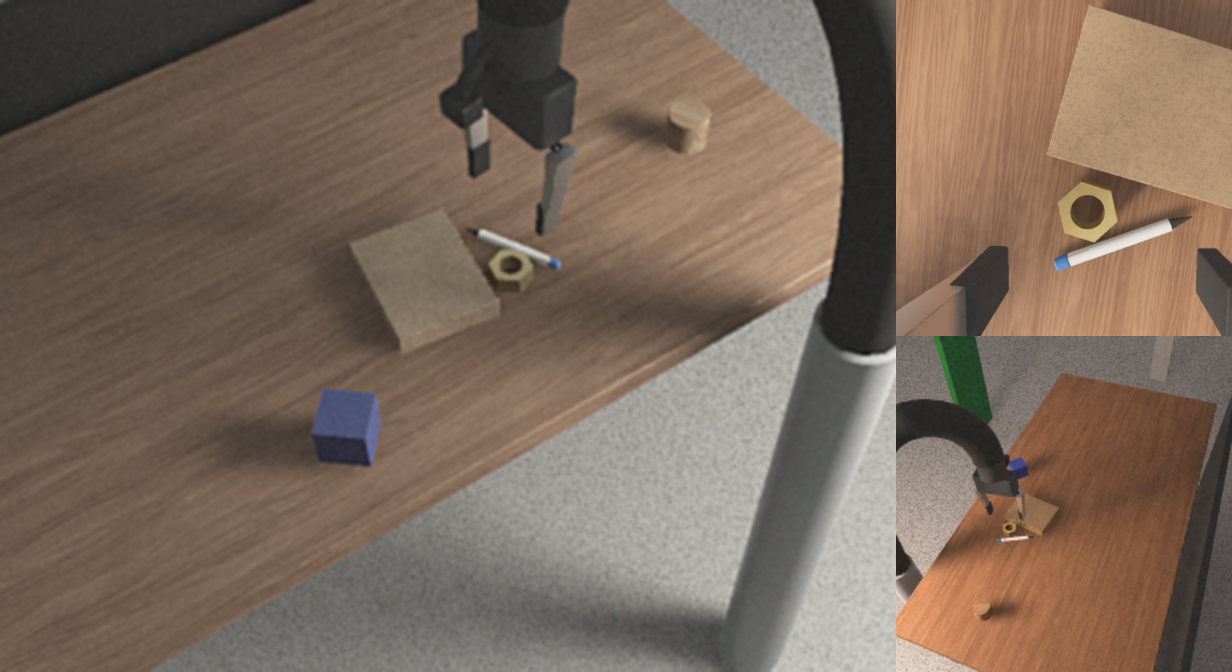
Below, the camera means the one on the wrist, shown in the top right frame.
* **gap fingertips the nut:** 0.087 meters.
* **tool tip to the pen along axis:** 0.092 meters.
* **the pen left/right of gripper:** Right.
